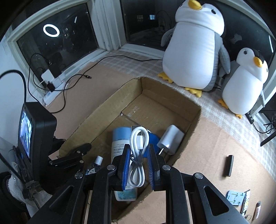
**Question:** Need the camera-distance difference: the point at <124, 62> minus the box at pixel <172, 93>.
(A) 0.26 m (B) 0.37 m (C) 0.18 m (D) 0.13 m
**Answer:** C

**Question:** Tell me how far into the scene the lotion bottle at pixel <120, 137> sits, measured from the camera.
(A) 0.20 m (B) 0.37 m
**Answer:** A

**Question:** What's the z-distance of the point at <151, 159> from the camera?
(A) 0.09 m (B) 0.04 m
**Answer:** A

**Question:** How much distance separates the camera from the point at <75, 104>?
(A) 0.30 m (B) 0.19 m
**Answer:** A

